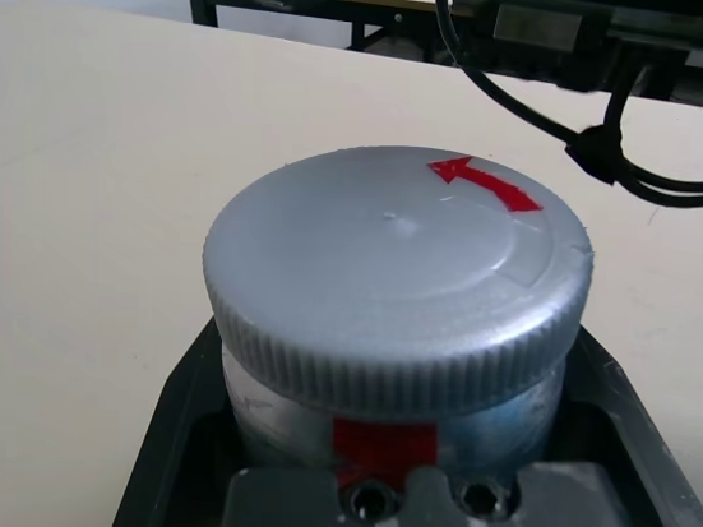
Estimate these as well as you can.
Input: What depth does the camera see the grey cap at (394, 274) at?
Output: I'd say 2.7 in.
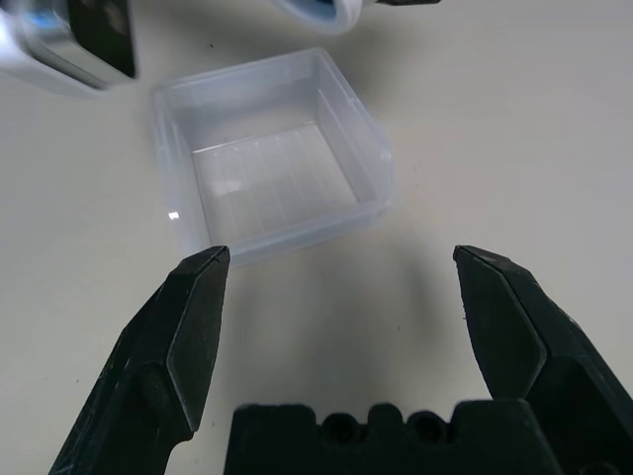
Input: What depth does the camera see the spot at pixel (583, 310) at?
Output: I'd say 7.1 in.
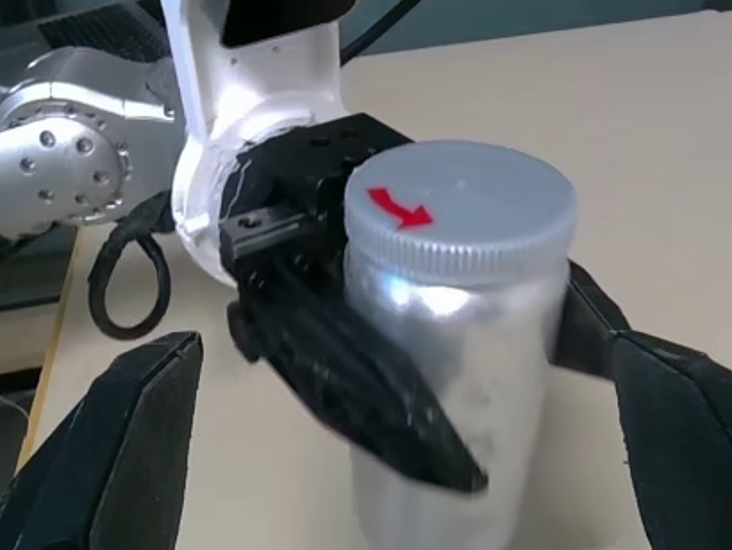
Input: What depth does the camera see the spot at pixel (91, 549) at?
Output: I'd say 2.8 in.
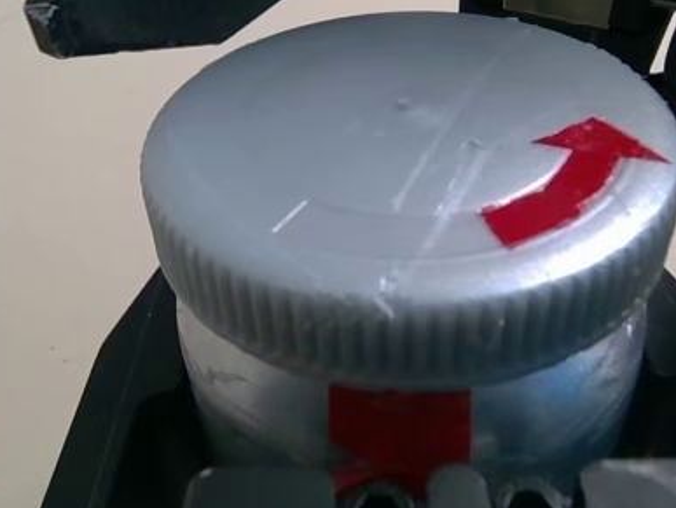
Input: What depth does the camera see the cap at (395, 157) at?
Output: I'd say 2.9 in.
